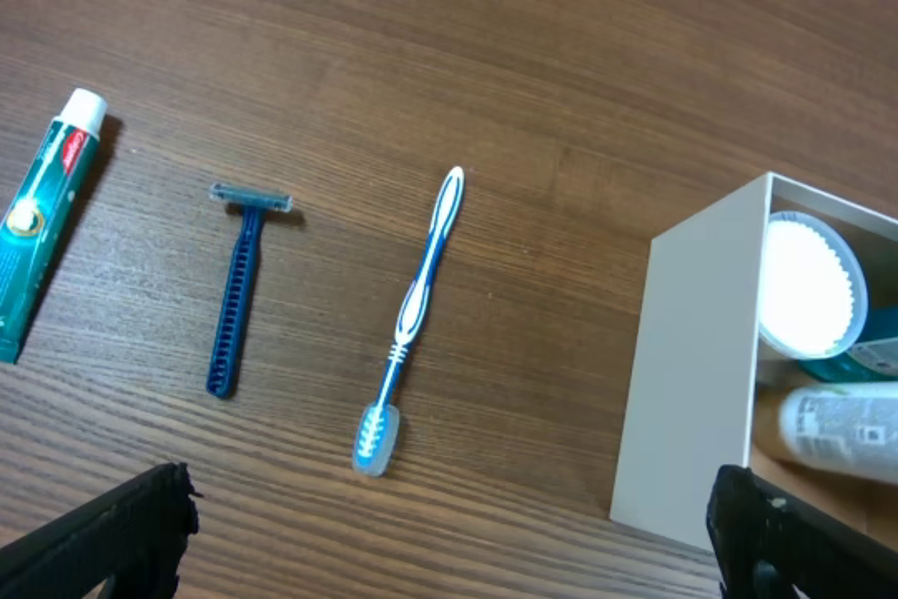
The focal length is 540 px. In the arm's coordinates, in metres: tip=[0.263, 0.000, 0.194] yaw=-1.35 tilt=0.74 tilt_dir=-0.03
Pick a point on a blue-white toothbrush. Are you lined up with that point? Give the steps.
Blue-white toothbrush: pixel (376, 435)
Where the gripper would land, going straight down: (369, 458)
Gap right in the image ≈ 0.003 m
Gap up in the image ≈ 0.012 m
Image right, in the arm's axes = (cos(yaw), sin(yaw)) = (cos(-1.35), sin(-1.35)) = (0.219, -0.976)
Image up, in the arm's axes = (-sin(yaw), cos(yaw)) = (0.976, 0.219)
Move = gap right × image right + gap up × image up = 0.003 × (0.219, -0.976) + 0.012 × (0.976, 0.219) = (0.012, 0.000) m
Target = tip + move = (0.263, 0.000) + (0.012, 0.000) = (0.275, 0.000) m
Distance to move = √(0.012² + 0.000²) = 0.012 m
Lined up (within 0.02 m)? 0.012 < 0.02, so yes
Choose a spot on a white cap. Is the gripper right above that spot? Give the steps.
White cap: pixel (83, 108)
Where the gripper would land, going straight down: (369, 458)
Gap right in the image ≈ -0.158 m
Gap up in the image ≈ 0.175 m
Image right, in the arm's axes = (cos(yaw), sin(yaw)) = (cos(-1.35), sin(-1.35)) = (0.219, -0.976)
Image up, in the arm's axes = (-sin(yaw), cos(yaw)) = (0.976, 0.219)
Move = gap right × image right + gap up × image up = -0.158 × (0.219, -0.976) + 0.175 × (0.976, 0.219) = (0.136, 0.193) m
Target = tip + move = (0.263, 0.000) + (0.136, 0.193) = (0.399, 0.193) m
Distance to move = √(0.136² + 0.193²) = 0.236 m
Lined up (within 0.02 m)? 0.236 ≥ 0.02, so no
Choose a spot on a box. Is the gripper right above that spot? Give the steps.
Box: pixel (687, 426)
Where the gripper would land, going straight down: (369, 458)
Gap right in the image ≈ 0.152 m
Gap up in the image ≈ 0.016 m
Image right, in the arm's axes = (cos(yaw), sin(yaw)) = (cos(-1.35), sin(-1.35)) = (0.219, -0.976)
Image up, in the arm's axes = (-sin(yaw), cos(yaw)) = (0.976, 0.219)
Move = gap right × image right + gap up × image up = 0.152 × (0.219, -0.976) + 0.016 × (0.976, 0.219) = (0.049, -0.145) m
Target = tip + move = (0.263, 0.000) + (0.049, -0.145) = (0.312, -0.145) m
Distance to move = √(0.049² + (-0.145)²) = 0.153 m
Lined up (within 0.02 m)? 0.153 ≥ 0.02, so no
